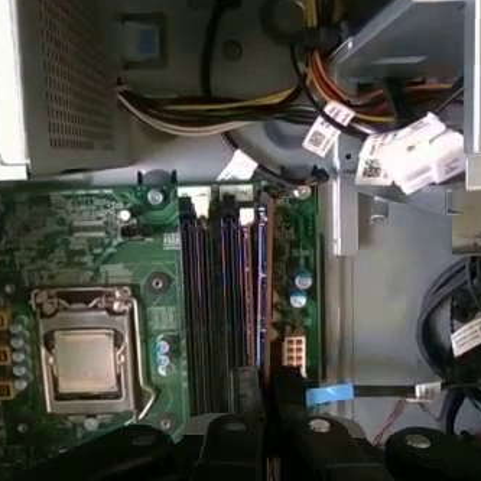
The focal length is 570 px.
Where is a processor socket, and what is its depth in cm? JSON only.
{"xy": [94, 370], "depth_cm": 28.9}
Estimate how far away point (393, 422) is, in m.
0.313
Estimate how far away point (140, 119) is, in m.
0.265
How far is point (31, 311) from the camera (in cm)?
28.9
